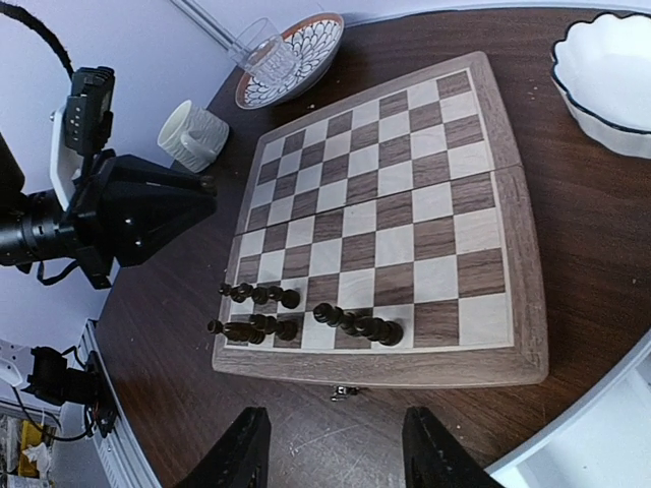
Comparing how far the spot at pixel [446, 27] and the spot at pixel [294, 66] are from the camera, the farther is the spot at pixel [294, 66].
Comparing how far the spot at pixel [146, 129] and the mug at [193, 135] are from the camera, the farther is the spot at pixel [146, 129].
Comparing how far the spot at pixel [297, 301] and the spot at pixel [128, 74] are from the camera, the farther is the spot at pixel [128, 74].
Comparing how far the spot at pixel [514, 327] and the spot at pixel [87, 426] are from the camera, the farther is the spot at pixel [87, 426].
